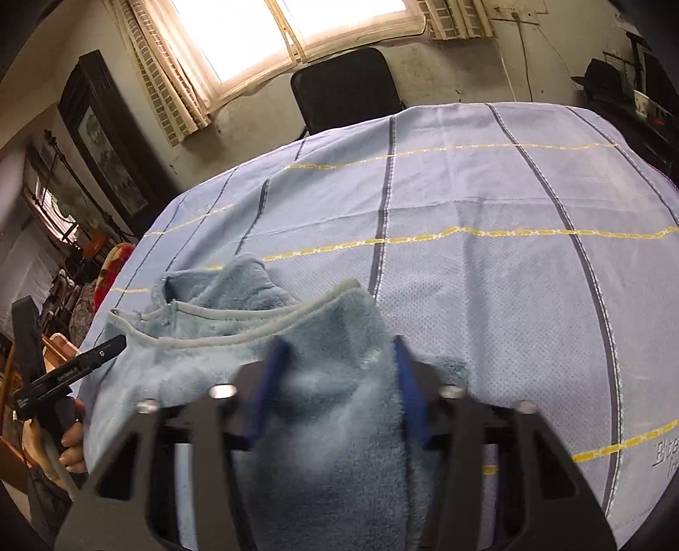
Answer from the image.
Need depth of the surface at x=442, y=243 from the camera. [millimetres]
177

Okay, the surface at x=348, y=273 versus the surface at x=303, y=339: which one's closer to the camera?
surface at x=303, y=339

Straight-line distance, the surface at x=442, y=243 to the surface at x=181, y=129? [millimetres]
1312

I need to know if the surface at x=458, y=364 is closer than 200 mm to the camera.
Yep.

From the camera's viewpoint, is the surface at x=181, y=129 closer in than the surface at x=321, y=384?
Nope.

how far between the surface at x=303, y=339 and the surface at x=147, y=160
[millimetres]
1745

